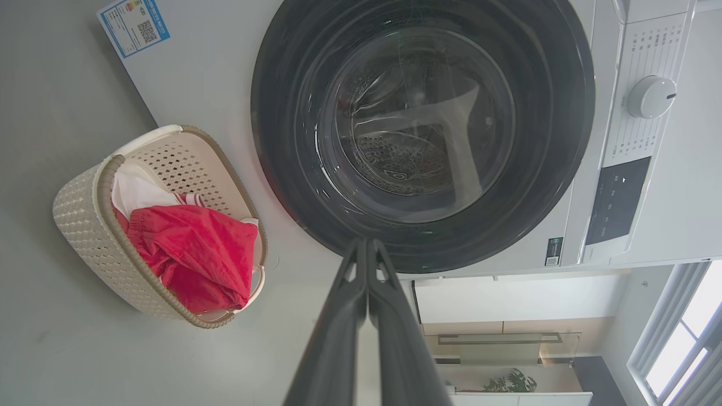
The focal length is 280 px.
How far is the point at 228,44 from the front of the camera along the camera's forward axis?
14.01 inches

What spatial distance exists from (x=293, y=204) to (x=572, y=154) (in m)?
0.39

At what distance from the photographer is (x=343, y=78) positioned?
1.299 ft

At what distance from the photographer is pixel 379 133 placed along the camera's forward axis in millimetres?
449

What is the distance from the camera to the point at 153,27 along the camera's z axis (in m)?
0.35

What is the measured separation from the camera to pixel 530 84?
32.2 centimetres

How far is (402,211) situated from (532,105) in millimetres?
246

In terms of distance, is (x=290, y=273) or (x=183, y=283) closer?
(x=183, y=283)

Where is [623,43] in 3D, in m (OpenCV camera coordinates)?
(0.296, -0.200, 0.295)

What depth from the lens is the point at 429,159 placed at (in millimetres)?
457

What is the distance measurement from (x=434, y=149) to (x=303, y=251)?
11.79 inches

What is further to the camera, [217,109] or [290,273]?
[290,273]

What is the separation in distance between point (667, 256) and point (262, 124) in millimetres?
729

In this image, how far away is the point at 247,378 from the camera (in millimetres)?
646

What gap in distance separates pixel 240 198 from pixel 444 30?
0.39 metres

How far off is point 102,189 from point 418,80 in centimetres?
39.9

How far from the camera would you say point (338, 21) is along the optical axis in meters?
0.33

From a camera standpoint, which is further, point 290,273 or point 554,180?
point 290,273

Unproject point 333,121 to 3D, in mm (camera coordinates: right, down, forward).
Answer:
(-46, -152, 433)

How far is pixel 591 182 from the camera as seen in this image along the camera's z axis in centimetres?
39.1

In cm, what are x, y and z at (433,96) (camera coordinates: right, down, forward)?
(10.6, -18.1, 40.8)
